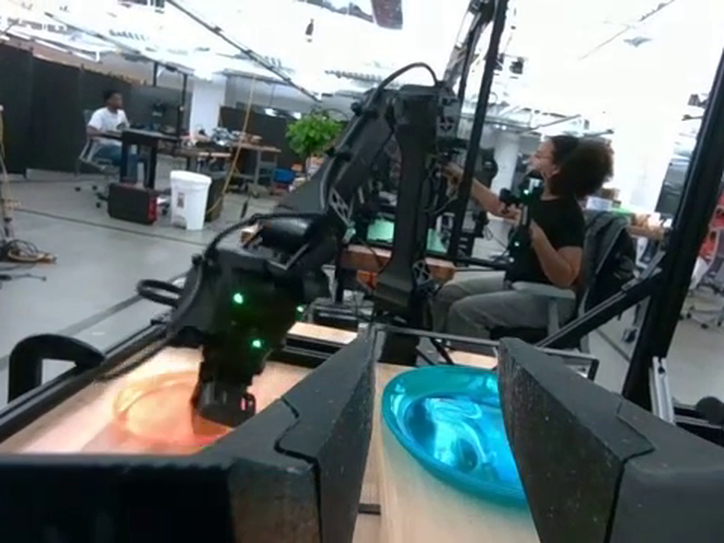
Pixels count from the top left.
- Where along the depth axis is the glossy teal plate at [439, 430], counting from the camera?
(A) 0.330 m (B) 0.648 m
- A
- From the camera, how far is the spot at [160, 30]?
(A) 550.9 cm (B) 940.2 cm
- A
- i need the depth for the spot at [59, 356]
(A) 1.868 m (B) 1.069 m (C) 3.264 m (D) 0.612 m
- D
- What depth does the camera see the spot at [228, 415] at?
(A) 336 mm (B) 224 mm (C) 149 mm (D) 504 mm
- D
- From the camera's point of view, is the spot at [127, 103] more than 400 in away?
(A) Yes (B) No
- B
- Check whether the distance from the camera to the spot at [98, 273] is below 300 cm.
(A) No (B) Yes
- A
